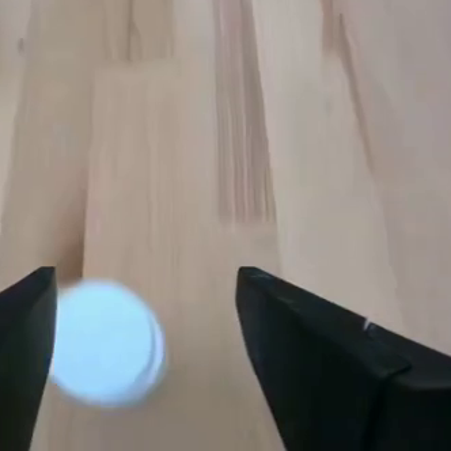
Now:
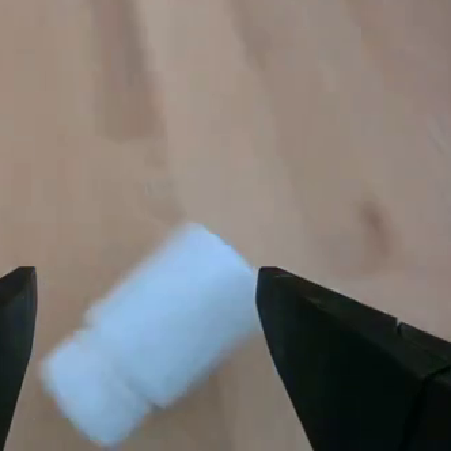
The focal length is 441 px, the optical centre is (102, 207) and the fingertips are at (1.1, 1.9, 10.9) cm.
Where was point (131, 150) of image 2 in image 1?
[240, 232]
